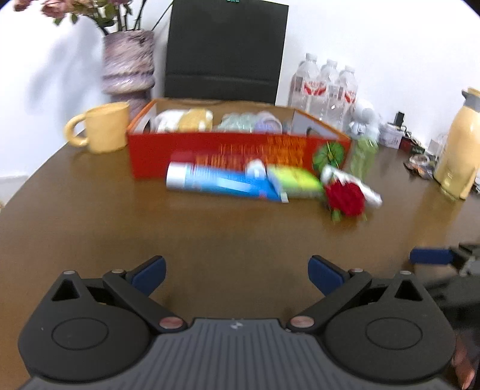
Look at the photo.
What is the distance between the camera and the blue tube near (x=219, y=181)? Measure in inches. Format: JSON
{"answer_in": 10.4}

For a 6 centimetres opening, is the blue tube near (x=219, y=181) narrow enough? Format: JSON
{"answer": true}

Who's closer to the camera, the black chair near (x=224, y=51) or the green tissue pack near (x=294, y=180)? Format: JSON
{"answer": "green tissue pack"}

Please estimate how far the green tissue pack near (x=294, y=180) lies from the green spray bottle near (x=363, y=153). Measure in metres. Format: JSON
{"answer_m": 0.117}

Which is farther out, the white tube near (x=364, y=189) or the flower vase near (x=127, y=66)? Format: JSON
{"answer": "flower vase"}

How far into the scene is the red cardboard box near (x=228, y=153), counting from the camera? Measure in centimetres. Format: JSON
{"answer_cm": 28.3}

